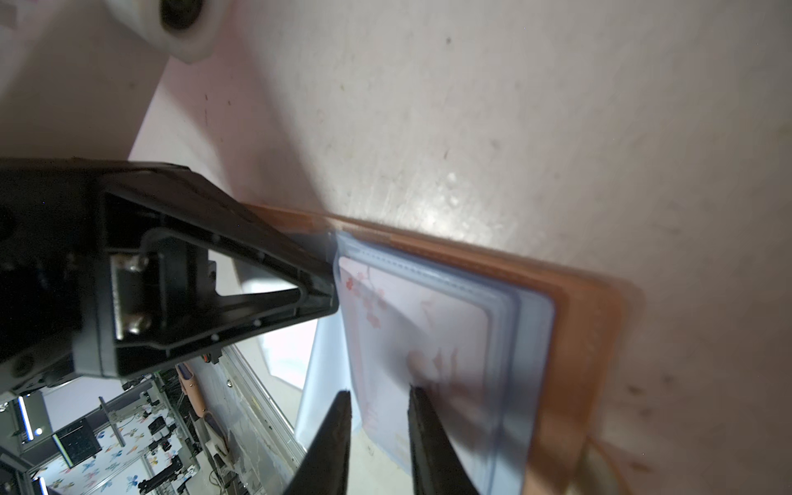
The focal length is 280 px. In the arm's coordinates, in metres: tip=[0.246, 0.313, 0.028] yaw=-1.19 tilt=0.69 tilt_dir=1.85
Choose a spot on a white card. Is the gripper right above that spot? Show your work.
White card: pixel (428, 325)
Going straight down, the gripper lands at: (406, 380)
Gap right in the image ≈ 0.008 m
Gap up in the image ≈ 0.027 m
Image right, in the arm's axes = (cos(yaw), sin(yaw)) = (cos(-1.19), sin(-1.19)) = (0.372, -0.928)
Image up, in the arm's axes = (-sin(yaw), cos(yaw)) = (0.928, 0.372)
Move = gap right × image right + gap up × image up = 0.008 × (0.372, -0.928) + 0.027 × (0.928, 0.372) = (0.028, 0.003) m
Target = tip + move = (0.246, 0.313) + (0.028, 0.003) = (0.274, 0.316) m
Length of the move = √(0.028² + 0.003²) = 0.028 m
Lined up (within 0.02 m)? 0.028 ≥ 0.02, so no
